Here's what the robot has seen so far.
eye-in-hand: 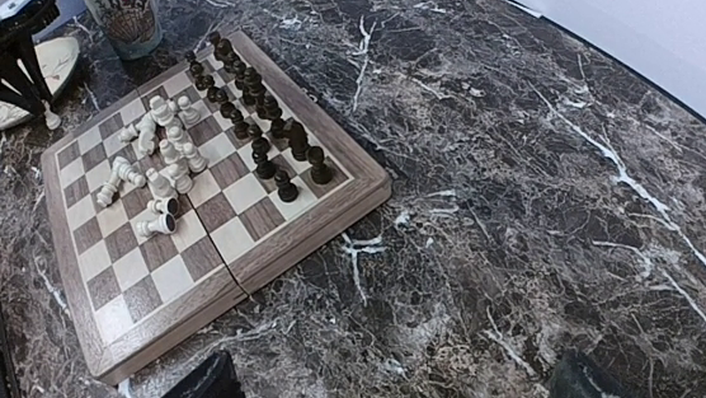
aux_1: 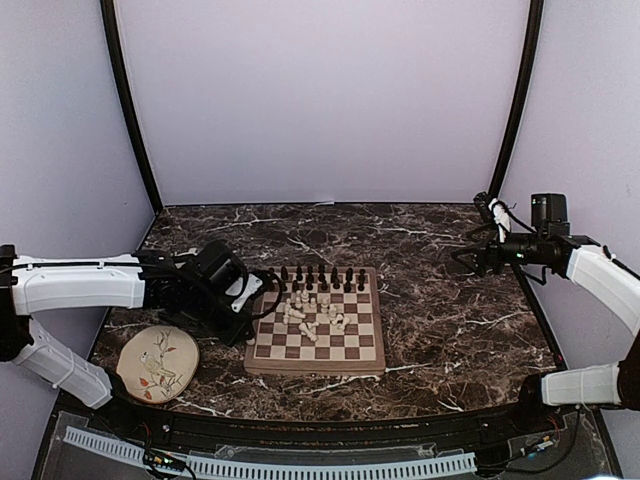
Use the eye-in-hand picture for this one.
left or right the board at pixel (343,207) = left
